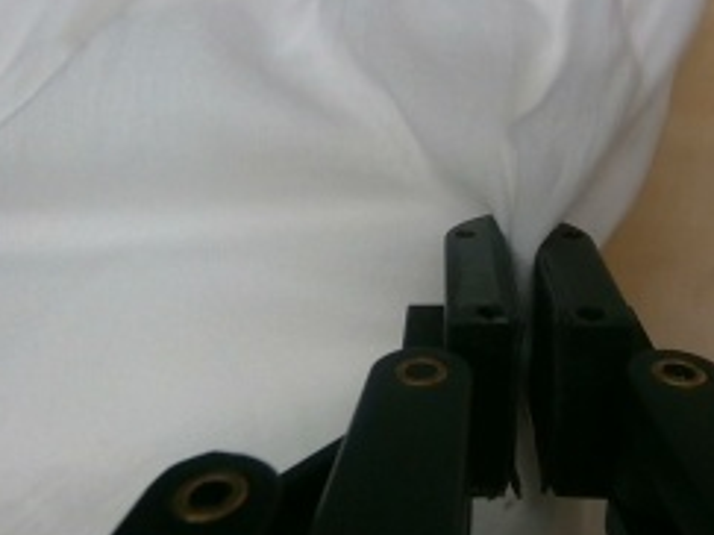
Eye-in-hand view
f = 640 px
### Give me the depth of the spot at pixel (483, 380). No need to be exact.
Approximately 8 centimeters.

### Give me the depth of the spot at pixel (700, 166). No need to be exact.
Approximately 15 centimeters.

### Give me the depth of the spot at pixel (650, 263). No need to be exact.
Approximately 15 centimeters.

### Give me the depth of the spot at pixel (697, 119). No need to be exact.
Approximately 16 centimeters.

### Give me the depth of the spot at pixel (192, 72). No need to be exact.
Approximately 19 centimeters.

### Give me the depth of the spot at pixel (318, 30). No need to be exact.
Approximately 18 centimeters.

